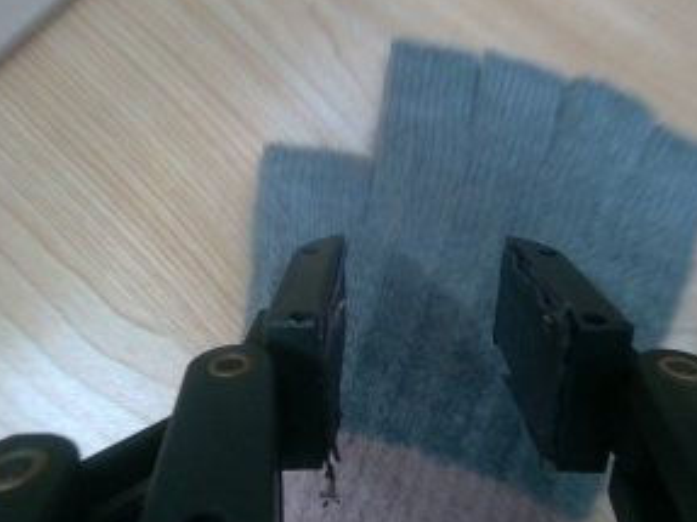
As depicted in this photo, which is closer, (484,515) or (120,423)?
(484,515)

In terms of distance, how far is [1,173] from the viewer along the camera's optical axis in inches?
5.70

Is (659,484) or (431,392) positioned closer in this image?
(659,484)

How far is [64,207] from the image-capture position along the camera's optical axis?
0.468ft

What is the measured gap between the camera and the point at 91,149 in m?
0.15

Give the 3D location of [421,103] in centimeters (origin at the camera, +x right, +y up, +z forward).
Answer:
(2.0, 4.3, 14.3)

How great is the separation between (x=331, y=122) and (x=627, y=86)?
85mm

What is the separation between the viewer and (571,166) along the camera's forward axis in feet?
0.40

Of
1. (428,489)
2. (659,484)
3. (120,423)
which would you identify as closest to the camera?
(659,484)

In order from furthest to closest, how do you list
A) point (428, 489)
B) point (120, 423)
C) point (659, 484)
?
point (120, 423), point (428, 489), point (659, 484)

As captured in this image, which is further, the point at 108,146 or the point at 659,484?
the point at 108,146

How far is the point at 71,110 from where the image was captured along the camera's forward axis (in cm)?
14.8

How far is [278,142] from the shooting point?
0.14 metres

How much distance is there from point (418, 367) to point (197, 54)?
0.11 m

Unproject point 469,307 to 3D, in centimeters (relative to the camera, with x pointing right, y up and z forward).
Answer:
(2.6, -1.0, 11.3)

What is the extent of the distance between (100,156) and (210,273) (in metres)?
0.04

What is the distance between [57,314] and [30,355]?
1.2cm

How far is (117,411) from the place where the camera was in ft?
0.43

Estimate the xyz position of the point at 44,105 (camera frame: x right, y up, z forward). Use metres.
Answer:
(-0.084, 0.043, 0.148)

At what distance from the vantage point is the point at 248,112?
0.483ft

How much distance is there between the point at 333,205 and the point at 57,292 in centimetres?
7.5

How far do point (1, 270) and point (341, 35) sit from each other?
111 mm

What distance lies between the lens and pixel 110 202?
14.3cm
